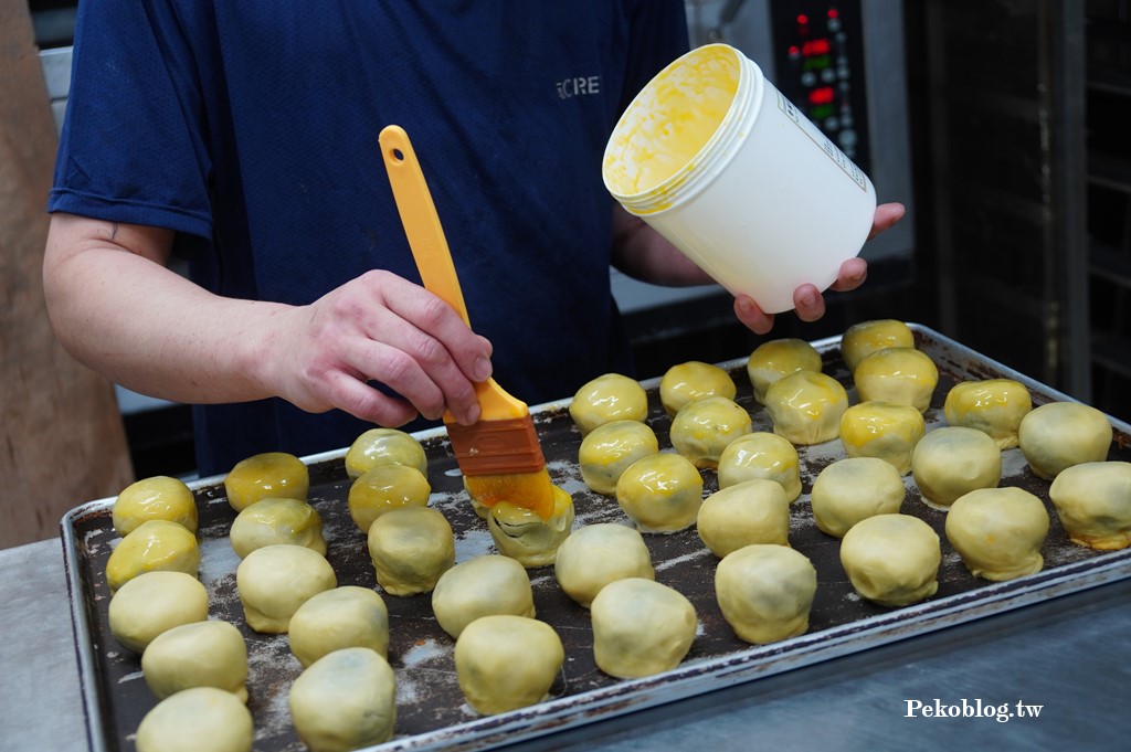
Query: Is the yellow pastry brush farther from the camera than the surface at column 486, row 272? (Y/N)
Result: N
Query: Say which is more distant from the camera: the surface at column 368, row 7 or the white plastic container.
Result: the surface at column 368, row 7
Query: Estimate the camera's range to the pastry ball at column 507, row 662. Report lengths in cm.
Result: 86.1 centimeters
Query: From the camera, how far is the surface at column 832, row 646 in cm?
Result: 86.3 centimeters
